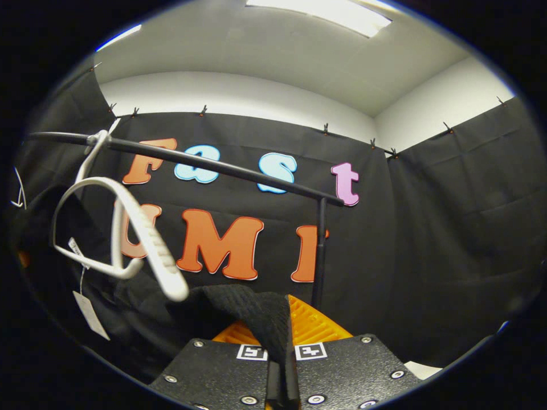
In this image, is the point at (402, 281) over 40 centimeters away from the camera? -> yes
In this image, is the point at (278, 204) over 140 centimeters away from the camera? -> no
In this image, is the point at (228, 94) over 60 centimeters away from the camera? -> yes
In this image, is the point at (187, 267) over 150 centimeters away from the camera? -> no
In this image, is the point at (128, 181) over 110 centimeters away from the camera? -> no
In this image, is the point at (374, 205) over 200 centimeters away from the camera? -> no
